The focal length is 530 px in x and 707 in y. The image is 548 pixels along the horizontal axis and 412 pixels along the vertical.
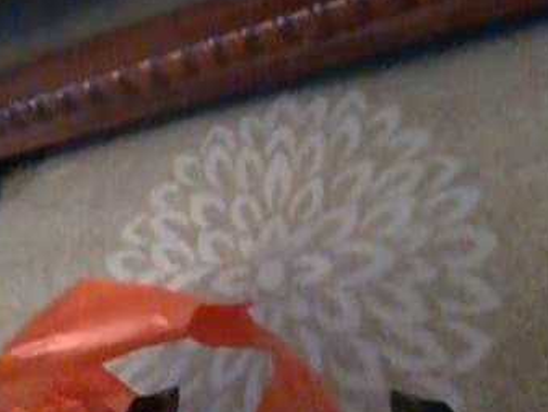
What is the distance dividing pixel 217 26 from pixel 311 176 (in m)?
0.169

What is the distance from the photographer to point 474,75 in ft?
2.099

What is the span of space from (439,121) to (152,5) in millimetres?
340

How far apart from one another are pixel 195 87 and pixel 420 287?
308 mm

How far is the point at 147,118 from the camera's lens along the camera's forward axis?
795 millimetres

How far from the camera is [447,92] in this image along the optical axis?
640 mm

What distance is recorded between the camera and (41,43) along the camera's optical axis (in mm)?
624

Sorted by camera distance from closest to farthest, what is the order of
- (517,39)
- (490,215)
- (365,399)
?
(365,399) < (490,215) < (517,39)

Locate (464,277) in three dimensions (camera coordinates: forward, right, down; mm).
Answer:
(509, 180, 51)

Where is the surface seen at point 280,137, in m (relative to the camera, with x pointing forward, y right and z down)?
(0.689, 0.007, -0.066)

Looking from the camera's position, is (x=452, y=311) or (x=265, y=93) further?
(x=265, y=93)

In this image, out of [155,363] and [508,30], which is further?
[508,30]

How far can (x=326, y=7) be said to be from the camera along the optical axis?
1.863ft

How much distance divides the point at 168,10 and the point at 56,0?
0.127m

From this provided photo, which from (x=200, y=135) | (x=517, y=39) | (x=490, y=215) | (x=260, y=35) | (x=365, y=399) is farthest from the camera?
(x=200, y=135)

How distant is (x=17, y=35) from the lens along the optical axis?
61.6 centimetres

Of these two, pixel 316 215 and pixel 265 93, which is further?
pixel 265 93

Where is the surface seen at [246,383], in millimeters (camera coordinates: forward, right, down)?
(517, -28, 131)

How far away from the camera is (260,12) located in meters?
0.578

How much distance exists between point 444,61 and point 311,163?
0.191 metres

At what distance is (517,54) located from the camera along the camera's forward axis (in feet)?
2.087

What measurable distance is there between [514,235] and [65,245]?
1.789ft

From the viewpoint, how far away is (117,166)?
75.8 centimetres
